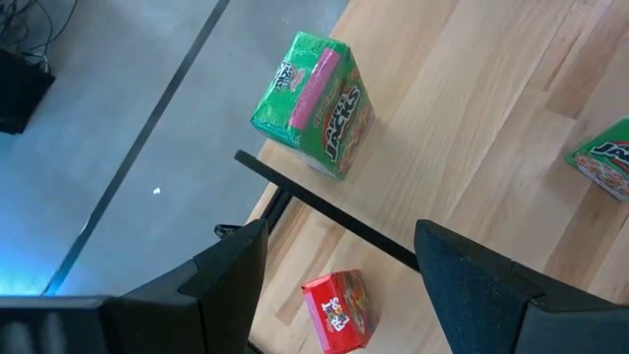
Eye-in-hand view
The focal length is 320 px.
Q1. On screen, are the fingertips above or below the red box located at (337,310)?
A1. above

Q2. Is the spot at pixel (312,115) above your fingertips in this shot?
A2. yes

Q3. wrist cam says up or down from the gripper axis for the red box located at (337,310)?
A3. down

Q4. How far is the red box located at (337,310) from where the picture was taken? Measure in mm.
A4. 306

